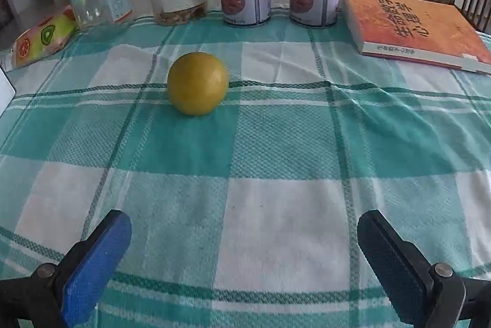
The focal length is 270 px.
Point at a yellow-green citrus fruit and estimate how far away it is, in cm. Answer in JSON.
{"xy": [198, 83], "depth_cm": 19.4}
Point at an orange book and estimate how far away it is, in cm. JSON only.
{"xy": [413, 26], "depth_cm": 25.7}
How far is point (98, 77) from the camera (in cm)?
27.2
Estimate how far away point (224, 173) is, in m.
0.182
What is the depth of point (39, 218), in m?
0.162
